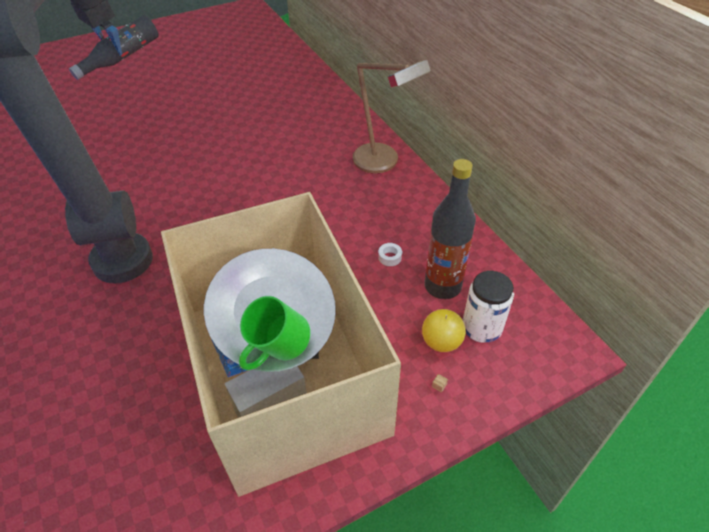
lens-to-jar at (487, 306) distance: 37.0 in
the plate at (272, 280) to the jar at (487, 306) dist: 14.4 in
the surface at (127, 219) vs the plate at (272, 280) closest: the plate at (272, 280)
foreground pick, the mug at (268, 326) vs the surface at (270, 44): the mug at (268, 326)
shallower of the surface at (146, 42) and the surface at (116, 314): the surface at (116, 314)
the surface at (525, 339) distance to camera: 40.3 in
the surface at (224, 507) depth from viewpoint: 32.6 in
